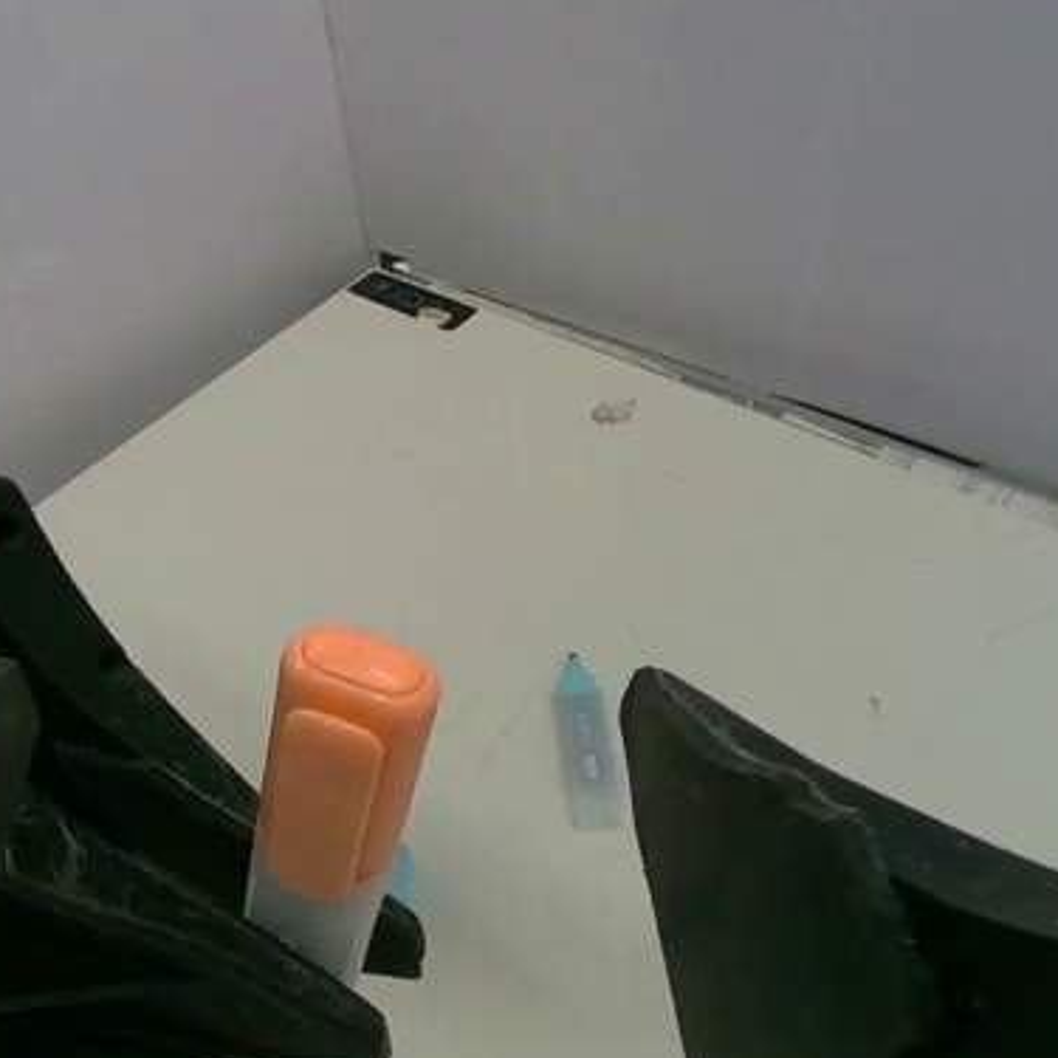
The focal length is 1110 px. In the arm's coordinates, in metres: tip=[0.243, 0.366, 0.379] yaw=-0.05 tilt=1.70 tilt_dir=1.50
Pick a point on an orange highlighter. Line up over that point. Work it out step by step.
Orange highlighter: pixel (354, 695)
Going straight down, the gripper lands at: (330, 718)
Offset right in the image ≈ 0.004 m
Offset up in the image ≈ 0.001 m
Image right, in the arm's axes = (cos(yaw), sin(yaw)) = (cos(-0.05), sin(-0.05)) = (0.999, -0.050)
Image up, in the arm's axes = (-sin(yaw), cos(yaw)) = (0.050, 0.999)
Move = offset right × image right + offset up × image up = 0.004 × (0.999, -0.050) + 0.001 × (0.050, 0.999) = (0.004, 0.001) m
Goal = tip + move = (0.243, 0.366) + (0.004, 0.001) = (0.247, 0.367) m
Distance to move = √(0.004² + 0.001²) = 0.004 m
Lined up before the move (within 0.02 m)? 0.004 < 0.02, so yes
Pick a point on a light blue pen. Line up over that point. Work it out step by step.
Light blue pen: pixel (585, 740)
Going straight down, the gripper lands at: (330, 718)
Offset right in the image ≈ 0.059 m
Offset up in the image ≈ 0.246 m
Image right, in the arm's axes = (cos(yaw), sin(yaw)) = (cos(-0.05), sin(-0.05)) = (0.999, -0.050)
Image up, in the arm's axes = (-sin(yaw), cos(yaw)) = (0.050, 0.999)
Move = offset right × image right + offset up × image up = 0.059 × (0.999, -0.050) + 0.246 × (0.050, 0.999) = (0.071, 0.243) m
Goal = tip + move = (0.243, 0.366) + (0.071, 0.243) = (0.314, 0.609) m
Distance to move = √(0.071² + 0.243²) = 0.253 m
Lined up before the move (within 0.02 m)? 0.253 ≥ 0.02, so no
